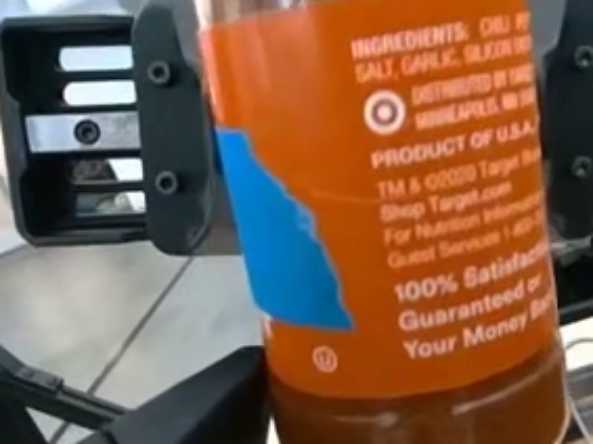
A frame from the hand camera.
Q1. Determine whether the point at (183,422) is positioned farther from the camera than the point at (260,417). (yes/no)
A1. No.

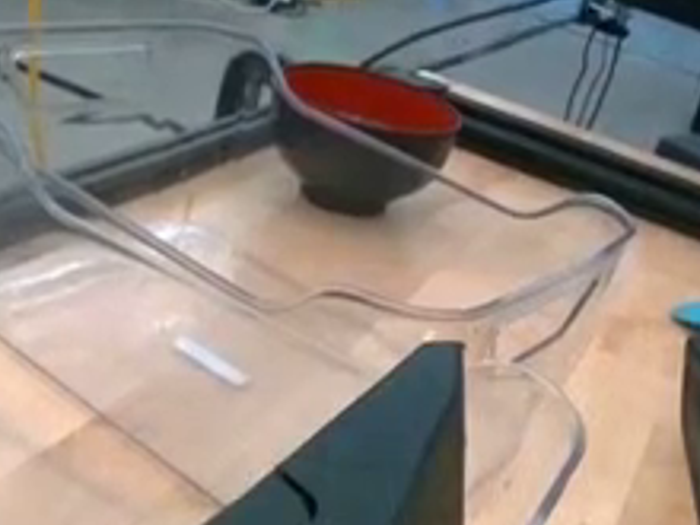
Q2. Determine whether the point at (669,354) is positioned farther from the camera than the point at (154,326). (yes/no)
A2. Yes.

